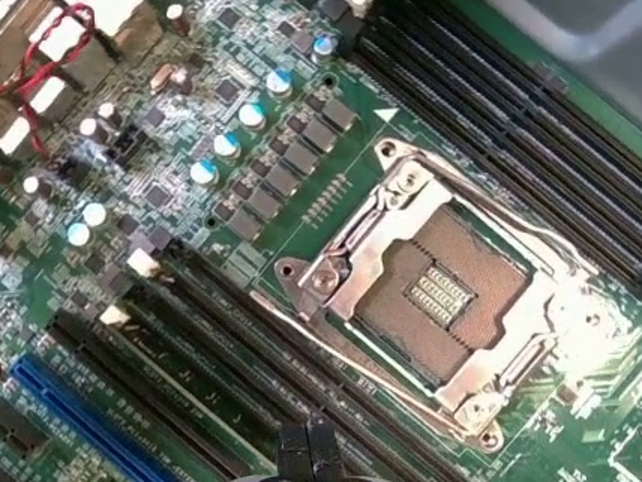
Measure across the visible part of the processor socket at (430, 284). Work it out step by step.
Actual size ≈ 8.1 cm
Edges: (351, 219), (532, 369)
Apparent size = √((532 − 351)² + (369 − 219)²) = 235 px
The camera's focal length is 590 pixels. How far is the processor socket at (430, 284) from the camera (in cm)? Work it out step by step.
Depth = focal length × actual size ÷ apparent size = 590 × 8.1 ÷ 235 = 20.3 cm
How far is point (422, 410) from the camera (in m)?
0.208
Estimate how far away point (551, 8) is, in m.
0.196
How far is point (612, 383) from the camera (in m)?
0.206
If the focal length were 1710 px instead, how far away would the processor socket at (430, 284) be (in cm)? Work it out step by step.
Depth = focal length × actual size ÷ apparent size = 1710 × 8.1 ÷ 235 = 58.9 cm
